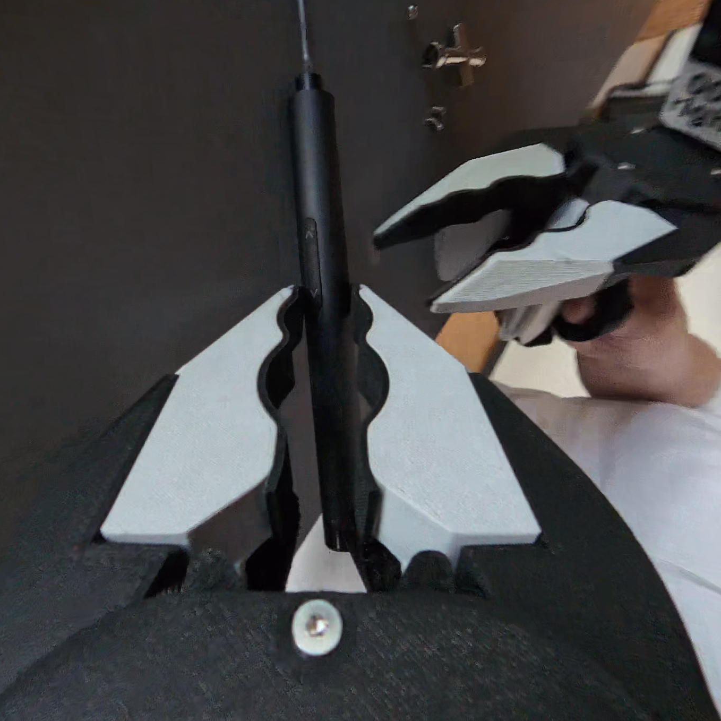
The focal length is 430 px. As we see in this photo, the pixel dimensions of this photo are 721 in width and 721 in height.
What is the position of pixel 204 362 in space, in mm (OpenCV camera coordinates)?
(-37, 0, 97)

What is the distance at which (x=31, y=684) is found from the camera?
46 mm

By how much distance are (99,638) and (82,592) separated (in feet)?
0.033

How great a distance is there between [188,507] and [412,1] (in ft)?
0.711

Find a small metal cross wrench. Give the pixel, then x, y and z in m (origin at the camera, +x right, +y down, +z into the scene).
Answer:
(455, 54), at (0.044, -0.145, 0.195)

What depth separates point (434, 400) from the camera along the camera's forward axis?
0.296ft

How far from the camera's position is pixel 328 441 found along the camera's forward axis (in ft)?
0.497

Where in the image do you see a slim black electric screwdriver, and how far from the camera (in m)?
[317,206], 0.135 m

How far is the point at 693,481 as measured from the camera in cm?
26.7

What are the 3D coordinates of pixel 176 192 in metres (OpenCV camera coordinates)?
(-0.055, -0.050, 0.118)

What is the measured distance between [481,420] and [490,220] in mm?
142

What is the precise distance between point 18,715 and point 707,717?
73 millimetres

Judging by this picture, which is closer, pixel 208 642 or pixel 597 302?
pixel 208 642

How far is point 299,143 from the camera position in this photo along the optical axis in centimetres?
13.3

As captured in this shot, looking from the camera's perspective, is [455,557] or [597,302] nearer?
[455,557]

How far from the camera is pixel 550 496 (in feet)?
0.240

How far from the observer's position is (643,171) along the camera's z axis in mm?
186

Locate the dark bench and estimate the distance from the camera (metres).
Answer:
(41,41), 0.089 metres

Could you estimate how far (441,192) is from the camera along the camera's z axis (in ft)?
0.550
